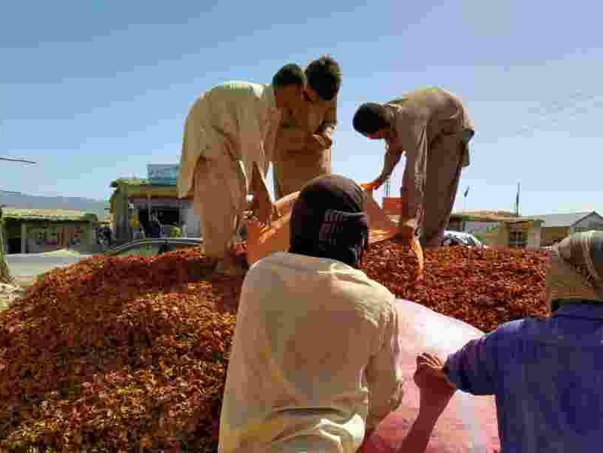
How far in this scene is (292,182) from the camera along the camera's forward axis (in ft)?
15.0

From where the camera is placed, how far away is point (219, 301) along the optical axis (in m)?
2.89

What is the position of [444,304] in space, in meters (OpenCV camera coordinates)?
(0.95, 0.52, 3.12)

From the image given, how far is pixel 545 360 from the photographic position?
1.15 meters

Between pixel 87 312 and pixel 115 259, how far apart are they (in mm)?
1116

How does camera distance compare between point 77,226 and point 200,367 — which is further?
point 77,226

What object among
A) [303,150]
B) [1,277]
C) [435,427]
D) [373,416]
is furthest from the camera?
[1,277]

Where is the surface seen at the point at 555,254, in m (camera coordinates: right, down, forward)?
(0.67, 0.07, 1.22)

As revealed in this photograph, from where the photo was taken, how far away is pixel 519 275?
3543 mm

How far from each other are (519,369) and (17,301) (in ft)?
11.9

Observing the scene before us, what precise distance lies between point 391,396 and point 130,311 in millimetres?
1849

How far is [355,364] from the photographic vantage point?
1264mm

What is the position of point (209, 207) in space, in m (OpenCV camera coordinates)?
(-0.66, -0.14, 3.50)

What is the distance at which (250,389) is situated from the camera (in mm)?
1267

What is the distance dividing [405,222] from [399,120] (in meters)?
0.79

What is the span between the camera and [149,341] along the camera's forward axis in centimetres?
263

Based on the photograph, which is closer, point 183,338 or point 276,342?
point 276,342

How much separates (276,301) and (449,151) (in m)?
3.59

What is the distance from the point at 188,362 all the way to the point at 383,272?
144cm

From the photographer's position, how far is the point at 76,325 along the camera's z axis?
2.89 m

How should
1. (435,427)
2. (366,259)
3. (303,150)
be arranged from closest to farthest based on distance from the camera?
(435,427), (366,259), (303,150)

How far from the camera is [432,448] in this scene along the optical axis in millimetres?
1754
